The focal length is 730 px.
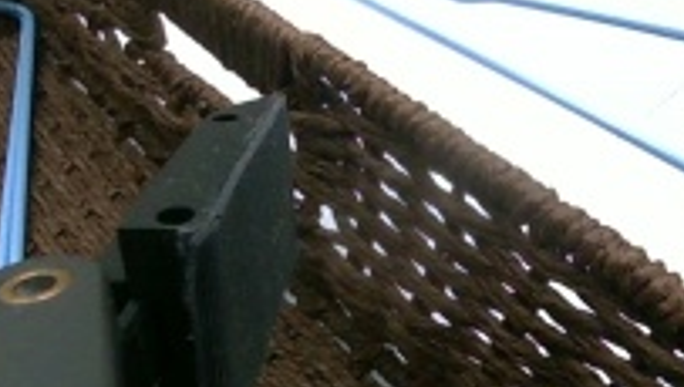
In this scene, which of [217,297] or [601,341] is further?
[601,341]

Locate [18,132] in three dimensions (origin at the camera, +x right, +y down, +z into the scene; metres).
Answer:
(-0.131, -0.025, 0.323)

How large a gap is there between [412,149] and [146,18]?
0.423 ft

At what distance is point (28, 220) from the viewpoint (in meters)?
0.30

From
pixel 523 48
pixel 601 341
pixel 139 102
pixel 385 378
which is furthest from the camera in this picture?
pixel 523 48

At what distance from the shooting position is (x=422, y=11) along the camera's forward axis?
1.238 ft

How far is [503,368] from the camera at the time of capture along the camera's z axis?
0.19 m

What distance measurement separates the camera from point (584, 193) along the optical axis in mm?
291

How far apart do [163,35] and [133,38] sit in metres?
0.01

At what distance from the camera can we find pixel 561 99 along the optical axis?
32.9cm

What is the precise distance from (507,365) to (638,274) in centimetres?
5.9

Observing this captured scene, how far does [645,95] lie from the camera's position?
33.0cm

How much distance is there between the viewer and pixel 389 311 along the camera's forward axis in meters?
0.22

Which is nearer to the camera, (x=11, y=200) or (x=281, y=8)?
(x=11, y=200)

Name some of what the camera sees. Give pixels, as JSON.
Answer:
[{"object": "basket hanger", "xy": [18, 129]}]

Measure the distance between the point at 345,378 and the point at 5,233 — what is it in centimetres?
13.9

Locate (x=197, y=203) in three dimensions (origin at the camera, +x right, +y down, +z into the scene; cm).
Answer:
(-1.6, 0.1, 8.5)

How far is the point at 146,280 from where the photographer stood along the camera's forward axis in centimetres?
8.2
